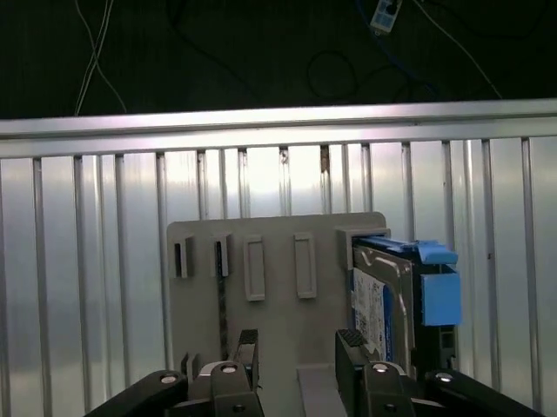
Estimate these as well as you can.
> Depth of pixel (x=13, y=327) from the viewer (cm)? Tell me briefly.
Pixel (x=13, y=327) is at a depth of 33.0 cm.
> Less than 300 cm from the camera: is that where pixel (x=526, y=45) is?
yes
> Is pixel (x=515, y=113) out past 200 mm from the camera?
yes
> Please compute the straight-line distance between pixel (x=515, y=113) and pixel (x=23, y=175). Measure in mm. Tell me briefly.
A straight line from pixel (x=515, y=113) to pixel (x=23, y=175) would be 485 mm long.
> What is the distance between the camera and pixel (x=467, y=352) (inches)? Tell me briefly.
Along the camera's viewing axis, pixel (x=467, y=352) is 13.2 in out.
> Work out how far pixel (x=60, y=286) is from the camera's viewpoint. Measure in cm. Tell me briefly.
The range from the camera to pixel (x=60, y=286) is 33.2 cm.
